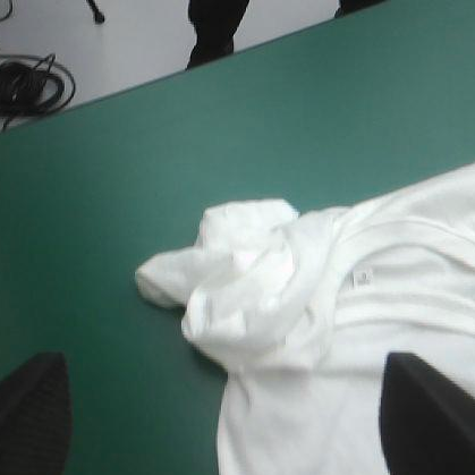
[request] How far laterally do the gripper fingers have to travel to be aligned with the fabric located at (458,269)? Use centimetres.
[reply] Right 17.6 cm.
[request] Tell me how much farther the gripper must advance to line up with the fabric located at (458,269). Use centimetres.
[reply] 28.3 cm.
